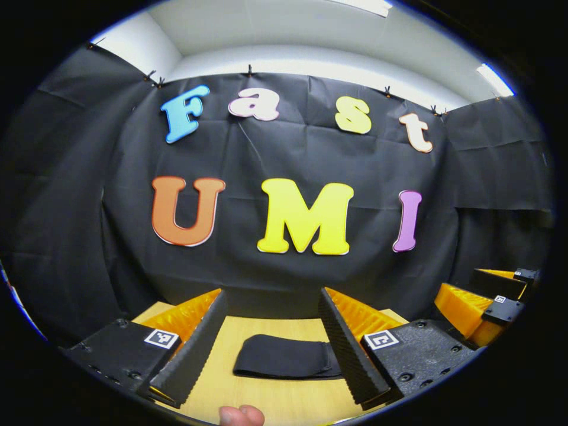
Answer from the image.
Prompt: What's the depth to the spot at (184, 90)? Tell me briefly.
Response: Estimated at 58.4 cm.

Prompt: what depth is the spot at (424, 247) at
Tell me briefly.
Response: Somewhere near 60.9 cm.

Prompt: Distance of the spot at (139, 134) from the lens? Answer in a sentence.
Response: Its depth is about 55.7 cm.

Prompt: Along the viewing direction, how far away is the spot at (171, 163)? Tell me briefly.
Response: Close to 58.2 cm.

Prompt: Depth to the spot at (344, 226), please. Tell me briefly.
Response: 63.9 cm.

Prompt: Camera-to-spot at (207, 174) range? Answer in a sentence.
Response: Its depth is about 60.5 cm.

Prompt: Next, the distance between the spot at (139, 134) and the spot at (207, 174). Tell me briefly.
Response: Estimated: 40.9 cm.

Prompt: Check whether the distance from the camera to the spot at (372, 84) exceeds 30 cm.
Response: yes

